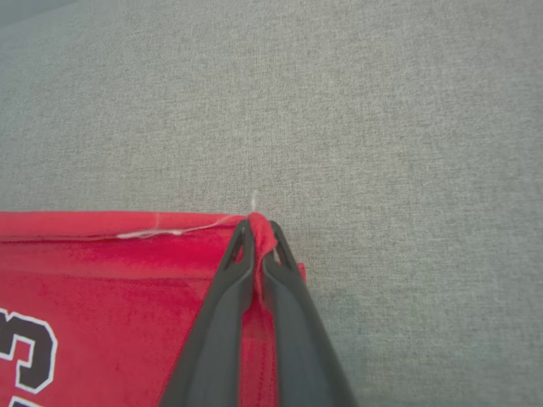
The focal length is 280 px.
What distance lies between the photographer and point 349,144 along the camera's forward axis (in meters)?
0.16

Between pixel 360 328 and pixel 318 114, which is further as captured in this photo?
pixel 318 114

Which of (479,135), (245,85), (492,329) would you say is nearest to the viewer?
(492,329)

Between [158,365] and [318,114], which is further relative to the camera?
[318,114]

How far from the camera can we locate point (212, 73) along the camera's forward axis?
19.0cm

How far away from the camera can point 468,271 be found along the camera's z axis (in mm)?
137

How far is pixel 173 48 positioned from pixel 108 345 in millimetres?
206

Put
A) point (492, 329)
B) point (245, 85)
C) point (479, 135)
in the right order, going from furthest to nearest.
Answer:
point (245, 85), point (479, 135), point (492, 329)

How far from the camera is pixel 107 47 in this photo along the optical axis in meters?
0.22

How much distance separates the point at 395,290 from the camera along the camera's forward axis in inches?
5.45

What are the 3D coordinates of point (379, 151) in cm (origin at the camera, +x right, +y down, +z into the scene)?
(5.9, -2.9, 15.8)

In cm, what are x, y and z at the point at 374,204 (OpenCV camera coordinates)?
(5.4, 0.1, 15.0)

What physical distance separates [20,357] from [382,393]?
8.17 inches

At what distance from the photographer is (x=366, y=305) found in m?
0.14

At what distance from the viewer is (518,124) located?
0.15 metres

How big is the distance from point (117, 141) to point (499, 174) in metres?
0.23

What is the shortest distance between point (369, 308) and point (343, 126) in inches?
3.92

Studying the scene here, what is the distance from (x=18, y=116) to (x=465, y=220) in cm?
32.4

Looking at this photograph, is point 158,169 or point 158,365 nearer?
point 158,365

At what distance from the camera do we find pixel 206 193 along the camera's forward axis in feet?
0.54

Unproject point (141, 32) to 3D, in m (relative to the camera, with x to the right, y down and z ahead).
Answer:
(-0.107, -0.142, 0.217)

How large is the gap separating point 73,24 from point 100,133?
0.491 ft

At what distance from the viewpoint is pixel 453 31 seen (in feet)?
0.58
